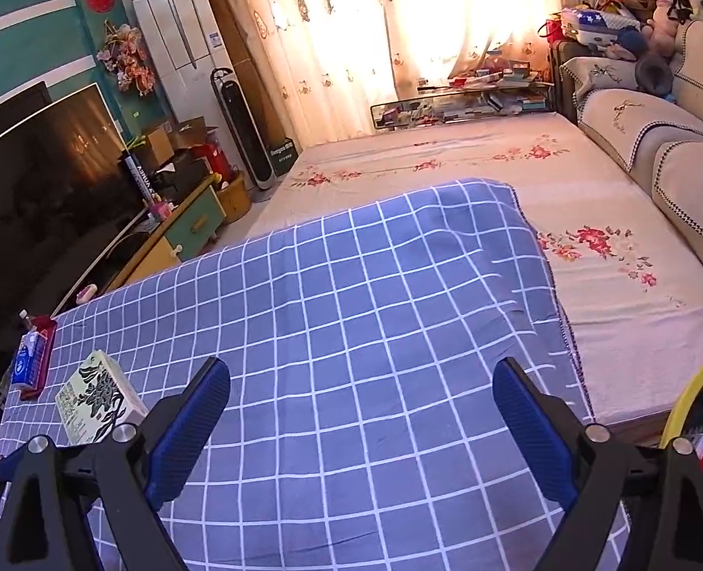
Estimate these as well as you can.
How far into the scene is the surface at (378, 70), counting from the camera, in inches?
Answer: About 85.8 in.
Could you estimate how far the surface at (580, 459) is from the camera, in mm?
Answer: Roughly 60 mm.
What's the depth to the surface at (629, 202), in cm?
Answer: It's about 97.2 cm away.
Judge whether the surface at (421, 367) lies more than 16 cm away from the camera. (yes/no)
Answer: Yes.
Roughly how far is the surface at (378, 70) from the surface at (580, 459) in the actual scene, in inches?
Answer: About 105.1 in.
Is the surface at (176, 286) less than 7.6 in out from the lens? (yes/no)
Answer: No.
